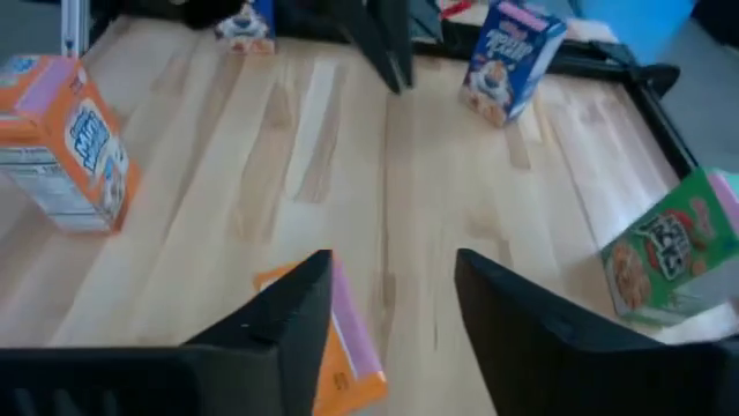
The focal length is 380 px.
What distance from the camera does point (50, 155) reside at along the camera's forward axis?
236 millimetres

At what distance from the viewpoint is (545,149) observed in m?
0.44

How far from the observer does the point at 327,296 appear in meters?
0.10

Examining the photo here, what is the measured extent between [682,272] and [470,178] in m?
0.19

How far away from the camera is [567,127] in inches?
18.74

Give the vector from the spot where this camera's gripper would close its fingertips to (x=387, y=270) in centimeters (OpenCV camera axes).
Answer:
(0.9, 3.7, 21.6)

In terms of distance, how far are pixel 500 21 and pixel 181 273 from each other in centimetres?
38.9

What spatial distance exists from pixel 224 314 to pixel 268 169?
15.0cm

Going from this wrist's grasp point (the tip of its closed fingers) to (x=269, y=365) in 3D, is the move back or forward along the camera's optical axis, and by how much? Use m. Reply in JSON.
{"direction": "back", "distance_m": 0.053}

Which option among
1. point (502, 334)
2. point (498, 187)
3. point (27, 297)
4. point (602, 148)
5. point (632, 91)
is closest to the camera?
point (502, 334)

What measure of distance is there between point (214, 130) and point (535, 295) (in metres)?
0.39

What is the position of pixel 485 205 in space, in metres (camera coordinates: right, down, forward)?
(0.122, -0.002, 0.383)

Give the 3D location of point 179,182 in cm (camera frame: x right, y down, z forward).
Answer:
(-17.4, -2.3, 35.4)

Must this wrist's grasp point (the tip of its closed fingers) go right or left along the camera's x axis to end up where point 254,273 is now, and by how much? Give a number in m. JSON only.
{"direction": "left", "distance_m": 0.101}

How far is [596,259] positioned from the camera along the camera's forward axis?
358 millimetres

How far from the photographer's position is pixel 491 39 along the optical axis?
0.41 meters

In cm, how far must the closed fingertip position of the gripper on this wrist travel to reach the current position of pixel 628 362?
6.7

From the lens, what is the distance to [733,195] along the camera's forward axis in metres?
0.25

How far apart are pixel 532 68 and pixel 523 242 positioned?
182mm

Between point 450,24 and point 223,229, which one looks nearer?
point 223,229

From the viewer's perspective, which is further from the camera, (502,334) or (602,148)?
(602,148)

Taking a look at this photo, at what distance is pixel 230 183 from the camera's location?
36.1 centimetres

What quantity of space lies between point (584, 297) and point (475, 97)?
10.10 inches

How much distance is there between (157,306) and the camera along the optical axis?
28.4cm

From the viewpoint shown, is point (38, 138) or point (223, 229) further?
point (223, 229)

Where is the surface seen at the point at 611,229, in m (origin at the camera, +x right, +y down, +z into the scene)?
(0.252, 0.023, 0.384)

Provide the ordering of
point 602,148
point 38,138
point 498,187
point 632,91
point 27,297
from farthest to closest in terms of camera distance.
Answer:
point 632,91
point 602,148
point 498,187
point 27,297
point 38,138
